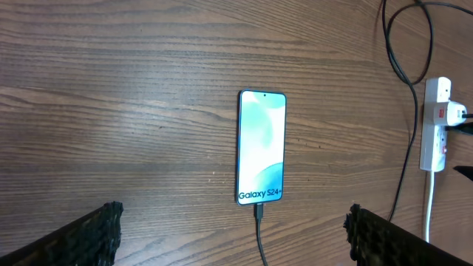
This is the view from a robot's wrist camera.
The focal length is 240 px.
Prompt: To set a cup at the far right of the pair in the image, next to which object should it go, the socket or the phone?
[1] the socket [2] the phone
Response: 1

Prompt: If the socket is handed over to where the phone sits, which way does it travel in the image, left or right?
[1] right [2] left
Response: 2

